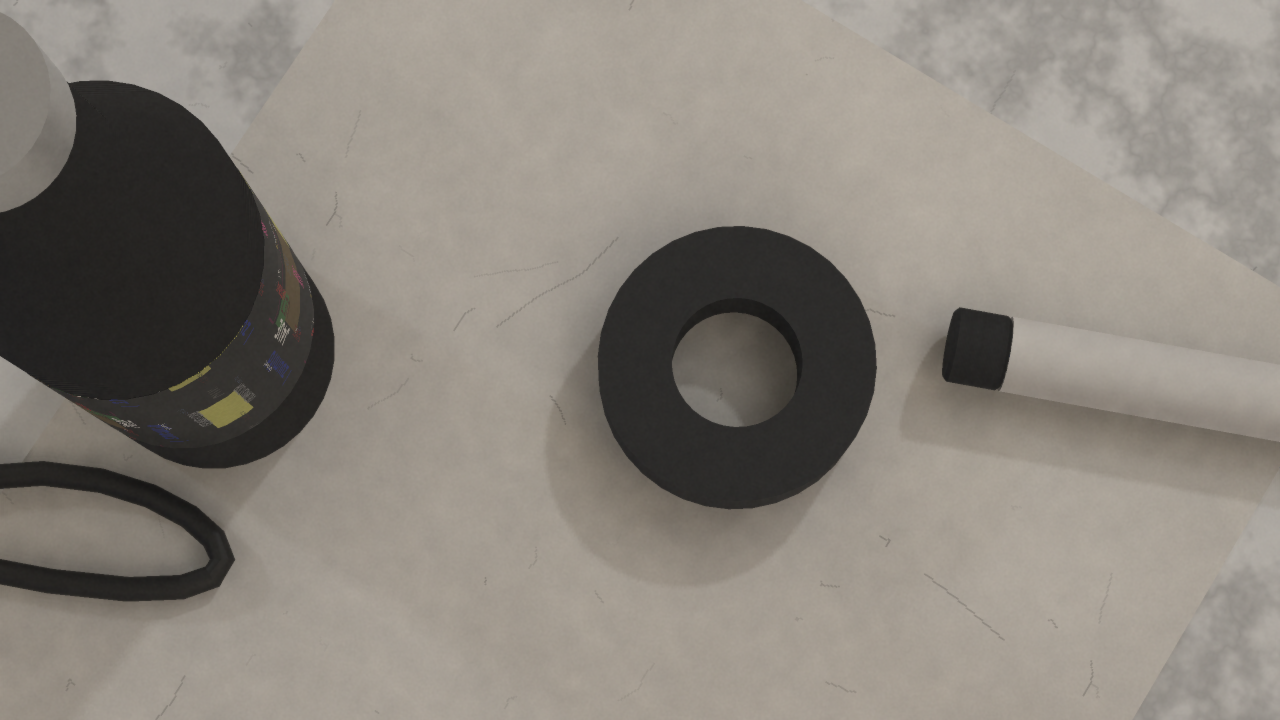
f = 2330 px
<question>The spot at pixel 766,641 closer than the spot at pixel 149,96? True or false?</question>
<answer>False.</answer>
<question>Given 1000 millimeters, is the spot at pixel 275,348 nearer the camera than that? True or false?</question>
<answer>True.</answer>
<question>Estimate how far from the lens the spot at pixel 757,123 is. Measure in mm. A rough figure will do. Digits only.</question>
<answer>598</answer>
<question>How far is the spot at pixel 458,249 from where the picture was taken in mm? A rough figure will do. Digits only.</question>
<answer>592</answer>
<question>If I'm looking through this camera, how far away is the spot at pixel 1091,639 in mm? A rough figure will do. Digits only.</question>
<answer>576</answer>
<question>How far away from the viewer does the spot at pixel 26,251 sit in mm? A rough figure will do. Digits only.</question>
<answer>400</answer>
